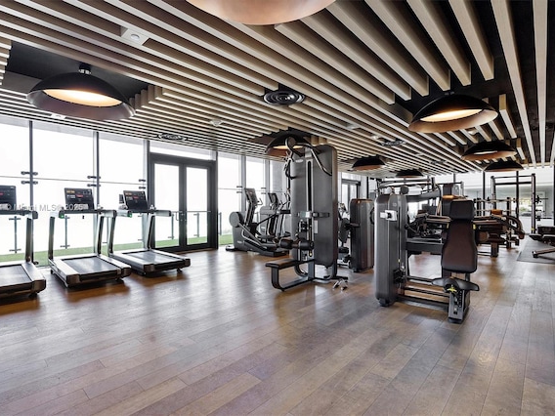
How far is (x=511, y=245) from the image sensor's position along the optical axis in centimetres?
973

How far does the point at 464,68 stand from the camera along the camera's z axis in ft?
12.8

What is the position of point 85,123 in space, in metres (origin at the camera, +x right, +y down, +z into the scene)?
(-3.78, -1.66, 6.10)

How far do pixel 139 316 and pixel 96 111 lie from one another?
2778mm

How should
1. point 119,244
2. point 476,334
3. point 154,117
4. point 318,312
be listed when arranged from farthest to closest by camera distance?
1. point 119,244
2. point 154,117
3. point 318,312
4. point 476,334

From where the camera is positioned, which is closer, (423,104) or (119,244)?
(423,104)

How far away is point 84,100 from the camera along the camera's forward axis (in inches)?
149

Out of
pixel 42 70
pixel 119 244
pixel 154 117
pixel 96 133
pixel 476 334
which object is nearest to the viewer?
pixel 476 334

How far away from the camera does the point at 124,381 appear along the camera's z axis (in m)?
2.22

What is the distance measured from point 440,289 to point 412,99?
345 cm

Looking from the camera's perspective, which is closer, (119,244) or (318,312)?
(318,312)

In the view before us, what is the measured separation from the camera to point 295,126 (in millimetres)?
6811

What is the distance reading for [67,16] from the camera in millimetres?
2732

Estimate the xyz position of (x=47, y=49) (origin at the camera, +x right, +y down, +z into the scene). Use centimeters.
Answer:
(-246, -170, 331)

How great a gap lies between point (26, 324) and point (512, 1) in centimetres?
593

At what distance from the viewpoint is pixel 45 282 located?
4.30 m

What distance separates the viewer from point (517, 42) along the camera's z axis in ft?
12.4

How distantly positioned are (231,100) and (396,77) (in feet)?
8.13

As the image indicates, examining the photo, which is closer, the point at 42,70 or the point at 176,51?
the point at 176,51

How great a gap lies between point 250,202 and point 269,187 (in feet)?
11.5

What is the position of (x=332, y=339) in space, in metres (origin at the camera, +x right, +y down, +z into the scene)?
(0.51, 1.22, 2.93)

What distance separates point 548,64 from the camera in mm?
4146

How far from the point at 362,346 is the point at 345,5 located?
2998 millimetres
